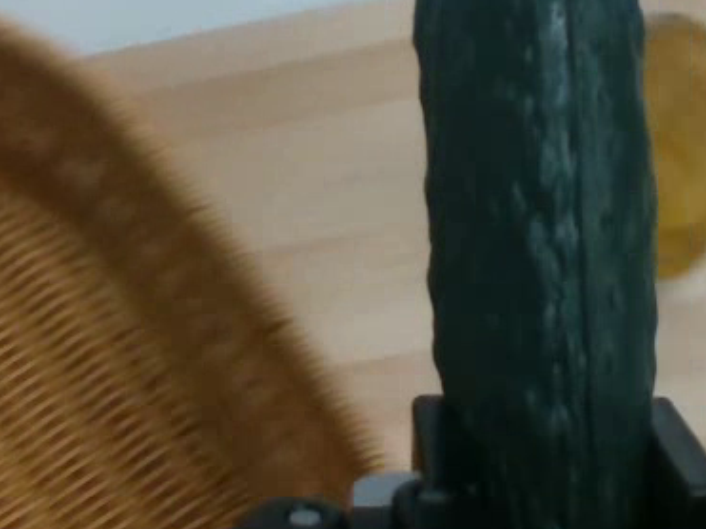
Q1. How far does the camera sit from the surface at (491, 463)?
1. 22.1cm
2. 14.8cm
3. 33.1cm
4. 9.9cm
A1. 2.

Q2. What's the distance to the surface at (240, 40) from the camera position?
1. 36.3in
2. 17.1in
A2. 2.

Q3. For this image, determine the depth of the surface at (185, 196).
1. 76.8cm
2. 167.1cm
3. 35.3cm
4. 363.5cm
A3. 3.

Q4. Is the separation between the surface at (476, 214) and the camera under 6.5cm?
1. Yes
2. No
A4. 2.

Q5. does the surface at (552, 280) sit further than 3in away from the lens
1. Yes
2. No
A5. 1.

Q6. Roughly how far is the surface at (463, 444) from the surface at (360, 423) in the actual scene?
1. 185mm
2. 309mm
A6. 1.

